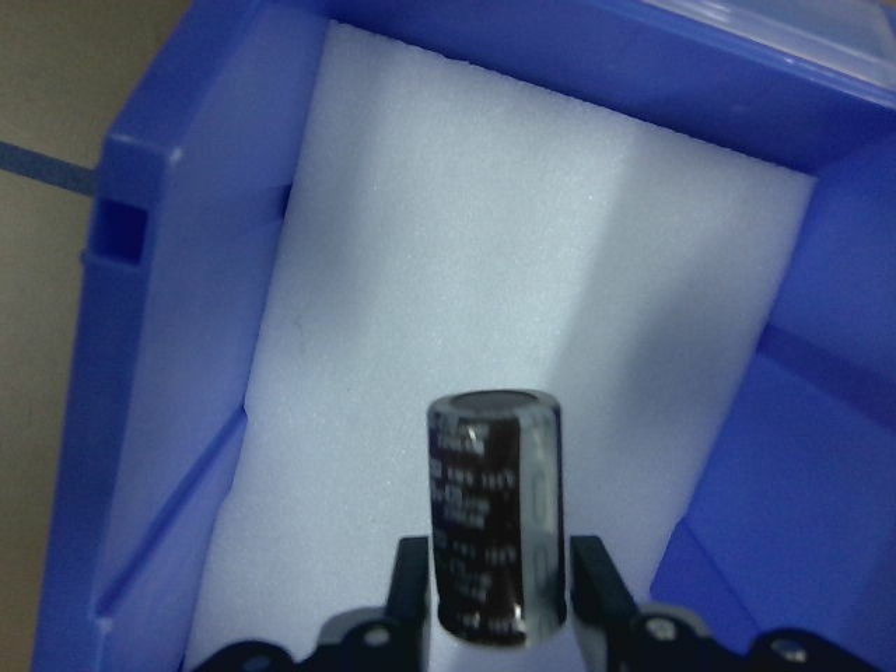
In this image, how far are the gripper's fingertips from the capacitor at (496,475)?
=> About 36 mm.
